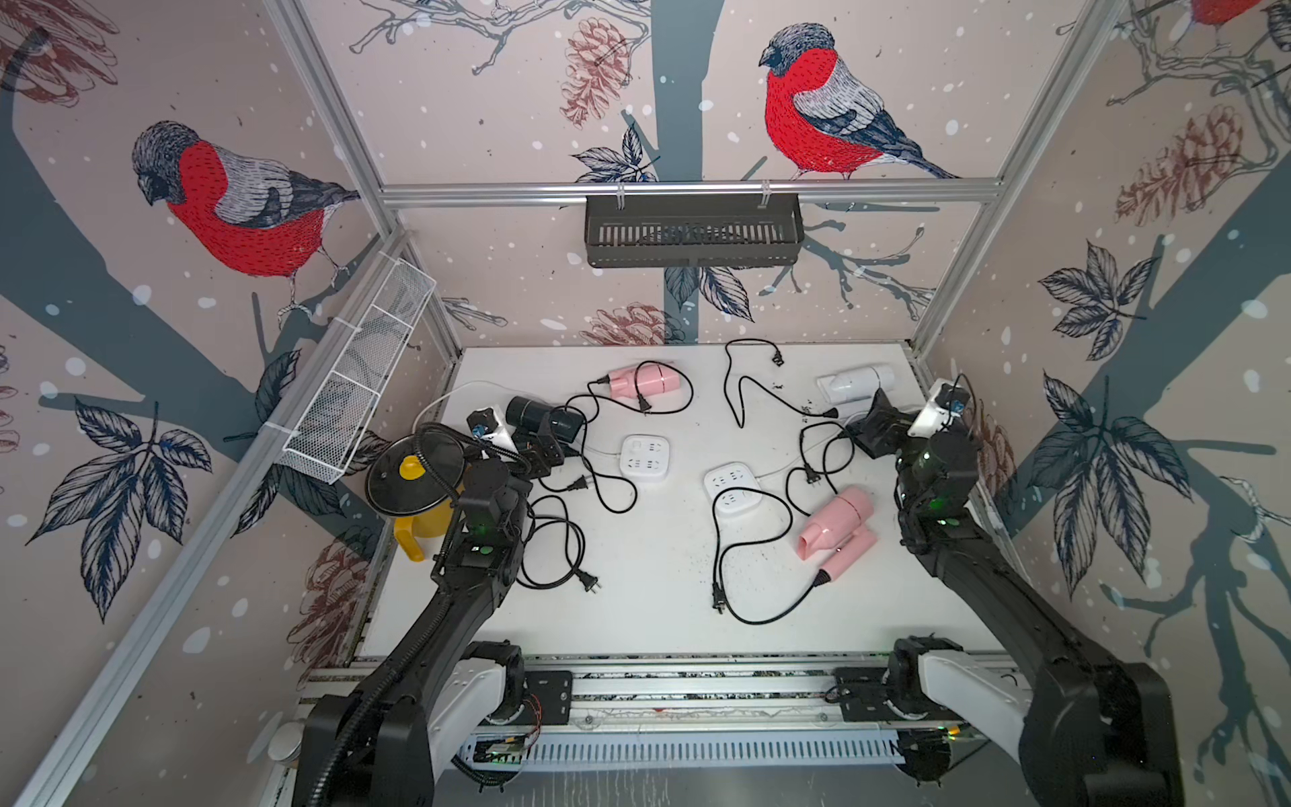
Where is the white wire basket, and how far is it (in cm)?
(323, 442), 73.2 cm
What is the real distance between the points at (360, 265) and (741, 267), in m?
0.773
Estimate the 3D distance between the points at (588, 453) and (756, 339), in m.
0.532
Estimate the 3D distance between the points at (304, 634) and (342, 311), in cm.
51.3
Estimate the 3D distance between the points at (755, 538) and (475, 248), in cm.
83.5
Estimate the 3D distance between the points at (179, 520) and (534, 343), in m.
0.780
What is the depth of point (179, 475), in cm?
58.0
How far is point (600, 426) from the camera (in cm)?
107.8
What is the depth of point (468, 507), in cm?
59.1
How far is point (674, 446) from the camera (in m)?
1.042
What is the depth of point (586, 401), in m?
1.100
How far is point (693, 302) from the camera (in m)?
1.193
